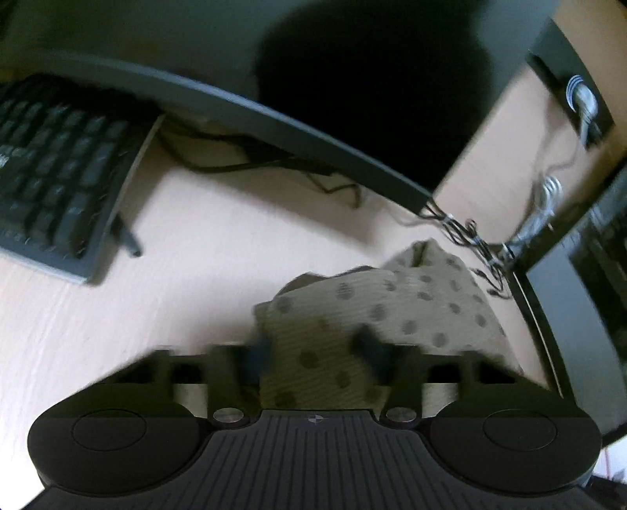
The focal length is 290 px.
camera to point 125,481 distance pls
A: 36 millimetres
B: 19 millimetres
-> A
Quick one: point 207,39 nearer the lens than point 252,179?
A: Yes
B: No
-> A
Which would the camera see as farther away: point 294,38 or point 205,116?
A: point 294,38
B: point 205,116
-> B
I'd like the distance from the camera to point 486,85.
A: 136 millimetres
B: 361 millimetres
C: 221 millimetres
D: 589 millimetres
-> A
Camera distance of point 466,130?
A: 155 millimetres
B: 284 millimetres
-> A
